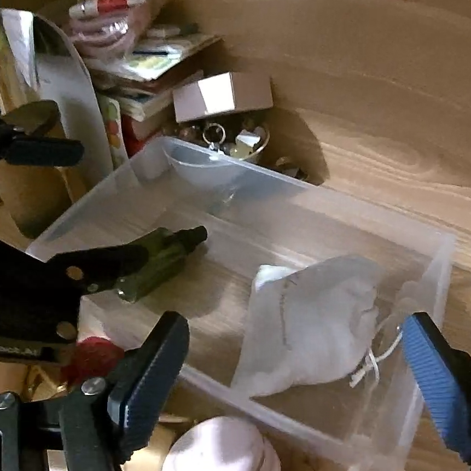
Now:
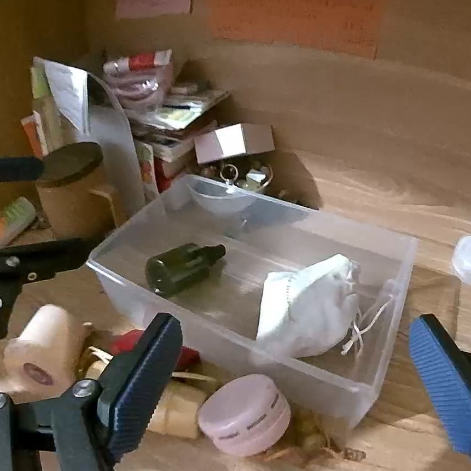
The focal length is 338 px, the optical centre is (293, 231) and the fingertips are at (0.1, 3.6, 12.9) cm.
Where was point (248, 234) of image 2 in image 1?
[236, 212]
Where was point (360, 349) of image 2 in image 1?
[374, 383]
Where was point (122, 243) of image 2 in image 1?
[82, 221]
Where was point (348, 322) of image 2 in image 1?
[362, 348]
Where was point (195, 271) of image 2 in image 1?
[168, 263]
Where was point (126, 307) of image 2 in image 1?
[83, 309]
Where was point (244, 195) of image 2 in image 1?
[232, 163]
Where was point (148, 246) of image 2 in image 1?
[114, 223]
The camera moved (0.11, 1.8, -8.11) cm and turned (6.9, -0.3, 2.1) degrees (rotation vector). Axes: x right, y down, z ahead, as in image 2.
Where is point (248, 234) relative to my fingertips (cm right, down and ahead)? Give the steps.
Same point in image 1: (236, 212)
Lens distortion: small
Corrected for the turn = (236, 212) rotated by (-6.9, 0.3, -2.1) degrees = (238, 255)
Parallax in y = 255 - 234 = 21 px
Pixels from centre = 255 - 231 = 24 px
Depth = (focal length * move down - pixels from centre * move ahead) / parallax = (338 * 1.8 - 24 * (-8.11)) / 21 = (608.4 - (-194.64)) / 21 = 803.04 / 21 = 38.2 cm
Right of the camera = (x - centre x) * depth / focal length = (248 - 293) * 38.2 / 338 = -5.1 cm
Down from the camera = (y - centre y) * depth / focal length = (234 - 231) * 38.2 / 338 = 0.3 cm
From the fingertips = (right, down, depth) - fingertips = (-5.1, 0.3, 38.2) - (0.1, 3.6, 12.9) = (-5.2, -3.3, 25.3) cm
Between the fingers? no
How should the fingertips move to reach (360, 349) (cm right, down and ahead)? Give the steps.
Same point in image 1: (374, 383)
Lens distortion: noticeable, but triangulation still works here
Corrected for the turn = (374, 383) rotated by (-6.9, 0.3, -2.1) degrees = (388, 432)
Parallax in y = 432 - 349 = 83 px
Pixels from centre = 432 - 231 = 201 px
Depth = (focal length * move down - pixels from centre * move ahead) / parallax = (338 * 1.8 - 201 * (-8.11)) / 83 = (608.4 - (-1630.11)) / 83 = 2238.51 / 83 = 27.0 cm
Right of the camera ~ 5.7 cm
Down from the camera ~ 10.0 cm
From the fingertips = (right, down, depth) - fingertips = (5.7, 10.0, 27.0) - (0.1, 3.6, 12.9) = (5.6, 6.4, 14.1) cm
Between the fingers? no
